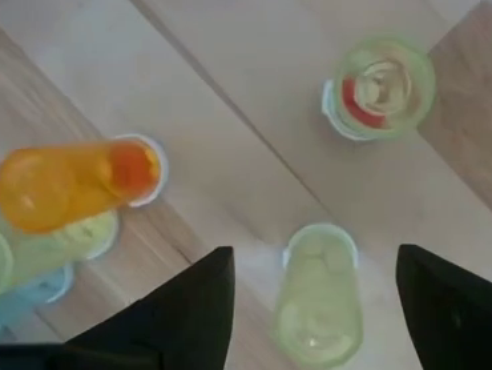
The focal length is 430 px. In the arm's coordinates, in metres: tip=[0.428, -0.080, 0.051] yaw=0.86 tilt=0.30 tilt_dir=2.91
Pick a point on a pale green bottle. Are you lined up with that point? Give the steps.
Pale green bottle: at (326, 245)
Spot straight below the gripper: (328, 232)
Error right in the picture ≈ 0.000 m
Error up in the picture ≈ -0.004 m
Picture right, in the arm's axes = (cos(yaw), sin(yaw)) = (cos(0.86), sin(0.86)) = (0.652, 0.758)
Picture up, in the arm's axes = (-sin(yaw), cos(yaw)) = (-0.758, 0.652)
Move = error right × picture right + error up × picture up = 0.000 × (0.652, 0.758) + (-0.004) × (-0.758, 0.652) = (0.003, -0.003) m
Goal = tip + move = (0.428, -0.080) + (0.003, -0.003) = (0.431, -0.083) m
Length of the move = √(0.003² + (-0.003)²) = 0.004 m
Lined up (within 0.02 m)? 0.004 < 0.02, so yes
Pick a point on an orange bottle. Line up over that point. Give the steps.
Orange bottle: at (60, 184)
Spot straight below the gripper: (328, 232)
Error right in the picture ≈ -0.064 m
Error up in the picture ≈ 0.021 m
Picture right, in the arm's axes = (cos(yaw), sin(yaw)) = (cos(0.86), sin(0.86)) = (0.652, 0.758)
Picture up, in the arm's axes = (-sin(yaw), cos(yaw)) = (-0.758, 0.652)
Move = error right × picture right + error up × picture up = -0.064 × (0.652, 0.758) + 0.021 × (-0.758, 0.652) = (-0.058, -0.035) m
Goal = tip + move = (0.428, -0.080) + (-0.058, -0.035) = (0.370, -0.115) m
Length of the move = √((-0.058)² + (-0.035)²) = 0.068 m
Lined up before moving (within 0.02 m)? 0.068 ≥ 0.02, so no
